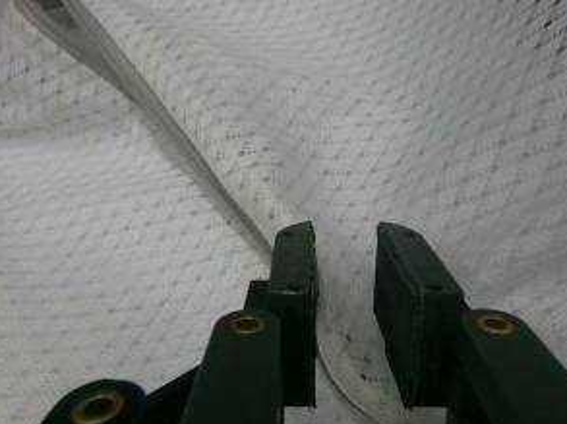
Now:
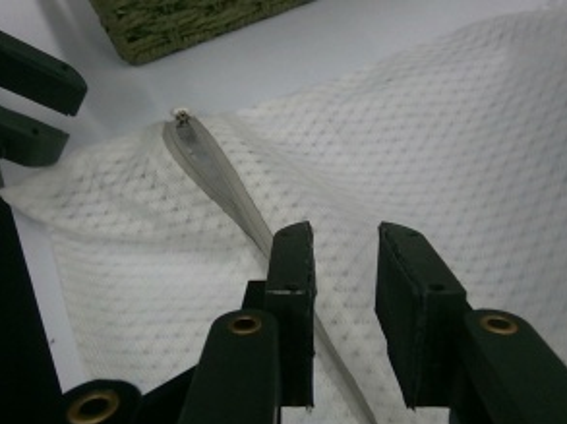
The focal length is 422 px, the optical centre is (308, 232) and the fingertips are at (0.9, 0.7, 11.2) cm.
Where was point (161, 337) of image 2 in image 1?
[52, 229]
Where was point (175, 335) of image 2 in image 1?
[68, 225]
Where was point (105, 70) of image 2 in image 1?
out of view
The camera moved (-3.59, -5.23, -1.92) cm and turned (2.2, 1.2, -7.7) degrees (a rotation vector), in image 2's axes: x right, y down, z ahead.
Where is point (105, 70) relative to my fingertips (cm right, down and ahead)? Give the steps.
Same point in image 1: out of view, so can't triangulate
Depth by eye ≈ 24.1 cm
Right of the camera = (x - centre x) * depth / focal length = (105 - 308) * 24.1 / 422 = -11.6 cm
Down from the camera = (y - centre y) * depth / focal length = (70 - 232) * 24.1 / 422 = -9.3 cm
Offset = (right, down, depth) - fingertips = (-11.6, -9.3, 24.1) - (0.9, 0.7, 11.2) = (-12.5, -10.0, 12.9) cm
Would closing now pinch that exact spot? no
